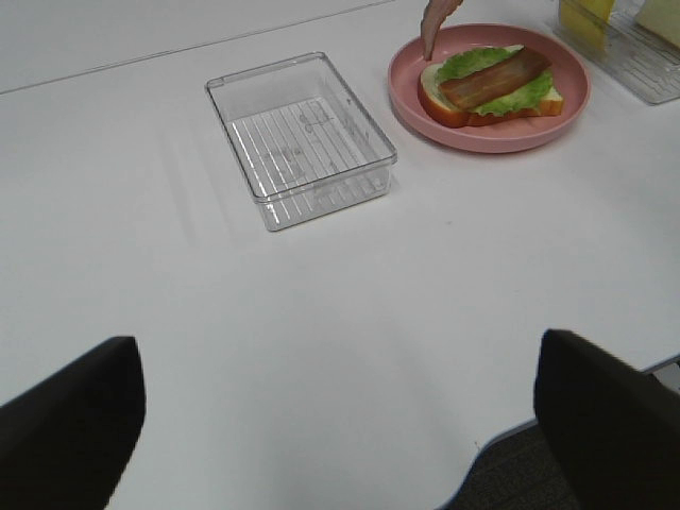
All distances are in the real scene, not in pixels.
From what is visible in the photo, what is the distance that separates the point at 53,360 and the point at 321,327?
0.660ft

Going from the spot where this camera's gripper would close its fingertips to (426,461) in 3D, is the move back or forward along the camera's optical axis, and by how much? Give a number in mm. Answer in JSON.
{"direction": "forward", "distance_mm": 217}

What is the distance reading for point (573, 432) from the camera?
10.6 centimetres

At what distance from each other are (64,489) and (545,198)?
46.4 centimetres

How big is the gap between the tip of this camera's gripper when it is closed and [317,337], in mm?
282

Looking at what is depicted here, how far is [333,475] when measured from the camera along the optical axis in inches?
13.15

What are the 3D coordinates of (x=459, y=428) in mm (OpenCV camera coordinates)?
(80, 130, 350)

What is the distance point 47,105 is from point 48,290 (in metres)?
0.28

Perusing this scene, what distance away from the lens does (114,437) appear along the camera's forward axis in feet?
0.35

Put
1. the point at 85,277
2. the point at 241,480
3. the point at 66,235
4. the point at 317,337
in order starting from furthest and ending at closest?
the point at 66,235 → the point at 85,277 → the point at 317,337 → the point at 241,480

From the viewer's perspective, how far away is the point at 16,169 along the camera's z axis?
1.766 ft

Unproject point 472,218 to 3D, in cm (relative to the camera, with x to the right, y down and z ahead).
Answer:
(12.0, -1.2, 47.1)

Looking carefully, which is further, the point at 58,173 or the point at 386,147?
the point at 58,173

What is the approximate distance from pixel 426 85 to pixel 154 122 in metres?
0.30

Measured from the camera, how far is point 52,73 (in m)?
0.65

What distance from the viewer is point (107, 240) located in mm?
471

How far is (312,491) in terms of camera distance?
329 millimetres

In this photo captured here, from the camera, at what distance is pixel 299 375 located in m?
0.38

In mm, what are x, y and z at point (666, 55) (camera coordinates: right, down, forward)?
(339, -182, 545)

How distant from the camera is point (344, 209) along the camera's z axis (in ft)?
1.59

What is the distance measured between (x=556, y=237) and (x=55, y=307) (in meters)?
0.42

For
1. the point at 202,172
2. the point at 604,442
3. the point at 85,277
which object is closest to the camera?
the point at 604,442

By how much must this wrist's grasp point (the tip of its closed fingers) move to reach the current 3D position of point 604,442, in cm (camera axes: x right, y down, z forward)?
(4.8, 0.6, -2.6)

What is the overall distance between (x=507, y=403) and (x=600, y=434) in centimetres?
28.4

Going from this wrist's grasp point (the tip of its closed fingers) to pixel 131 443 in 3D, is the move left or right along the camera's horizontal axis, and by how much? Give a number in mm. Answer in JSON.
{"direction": "left", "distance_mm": 44}

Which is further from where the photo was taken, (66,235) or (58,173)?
(58,173)

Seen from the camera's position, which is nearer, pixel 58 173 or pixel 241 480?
pixel 241 480
